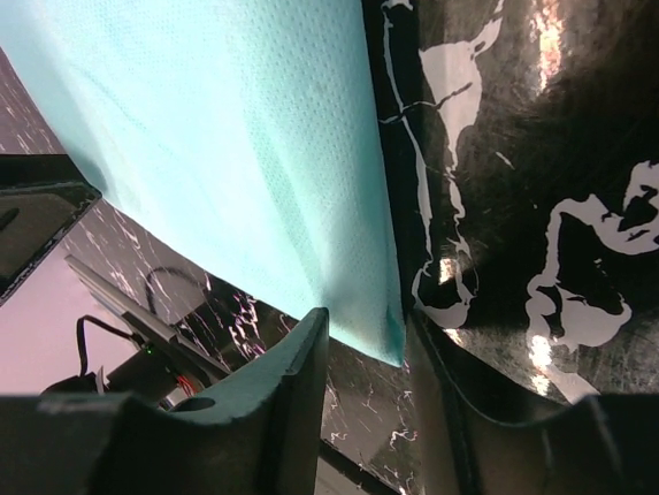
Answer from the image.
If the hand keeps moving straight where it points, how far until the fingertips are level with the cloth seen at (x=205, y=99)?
2.7 cm
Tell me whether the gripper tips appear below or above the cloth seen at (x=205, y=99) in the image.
Below
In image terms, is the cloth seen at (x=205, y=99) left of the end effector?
Yes
